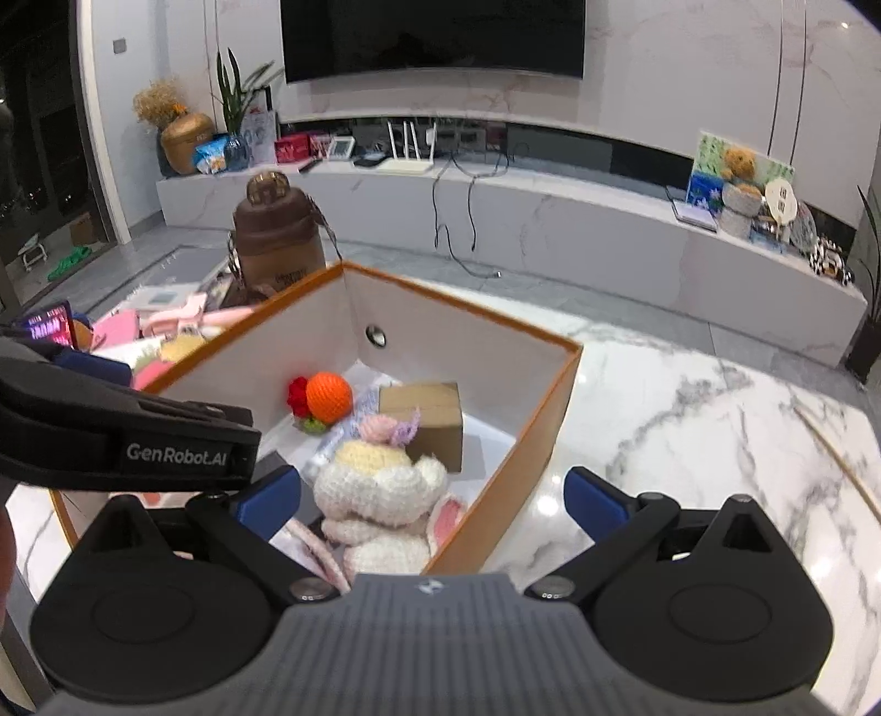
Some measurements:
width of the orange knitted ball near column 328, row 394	0.039 m.
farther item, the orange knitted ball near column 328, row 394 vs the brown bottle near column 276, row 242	The brown bottle.
